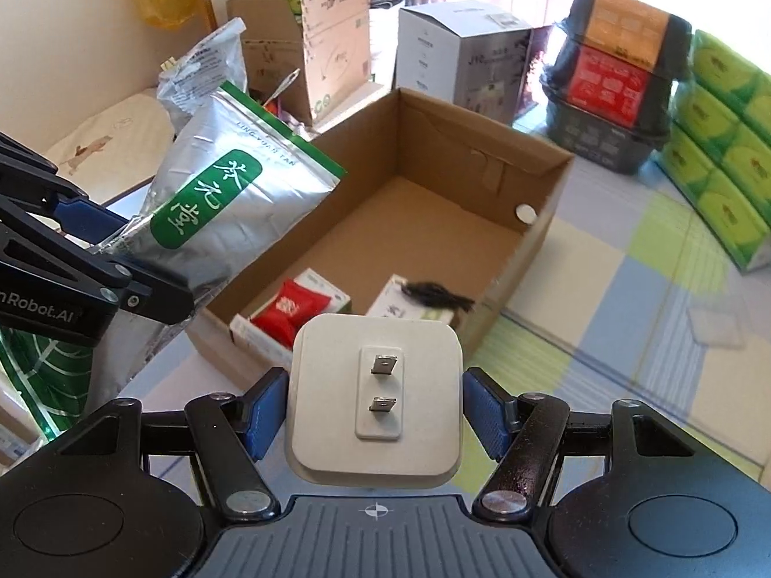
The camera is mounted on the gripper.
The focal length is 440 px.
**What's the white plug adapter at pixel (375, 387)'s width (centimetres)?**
Somewhere near 5.2 centimetres.

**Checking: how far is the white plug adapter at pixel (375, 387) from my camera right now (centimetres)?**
The white plug adapter at pixel (375, 387) sits about 12.5 centimetres away.

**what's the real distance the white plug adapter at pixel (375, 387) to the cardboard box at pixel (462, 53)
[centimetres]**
roughly 46.8 centimetres

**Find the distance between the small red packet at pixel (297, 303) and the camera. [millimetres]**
Approximately 363 millimetres.

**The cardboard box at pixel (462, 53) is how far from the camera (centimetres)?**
It's roughly 47.2 centimetres from the lens.

